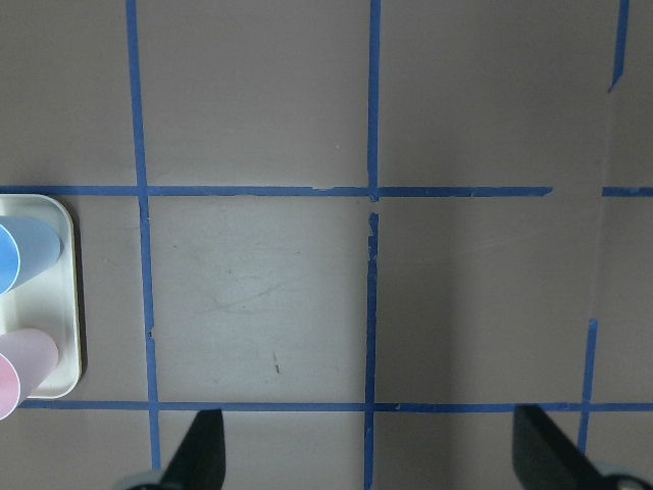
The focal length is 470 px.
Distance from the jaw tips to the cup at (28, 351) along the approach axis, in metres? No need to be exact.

0.29

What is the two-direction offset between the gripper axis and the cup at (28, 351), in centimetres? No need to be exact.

left 31 and down 8

